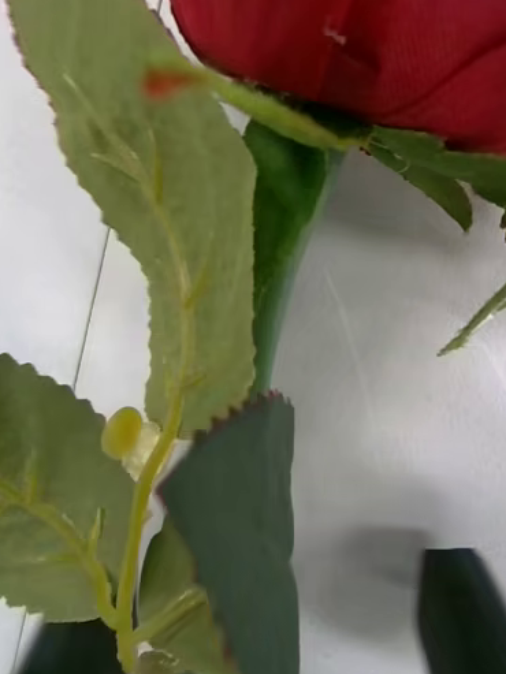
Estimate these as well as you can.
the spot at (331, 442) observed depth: 10.8 cm
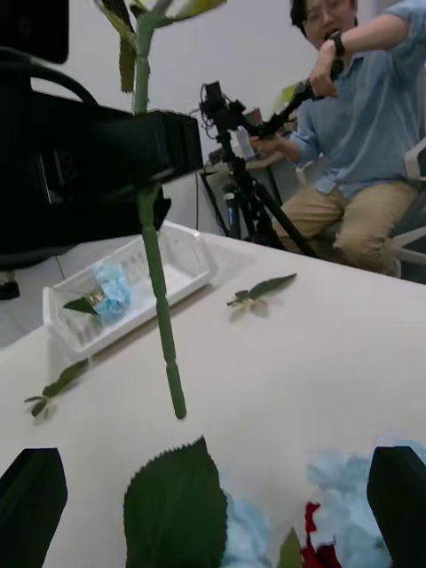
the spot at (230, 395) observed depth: 48.5 cm
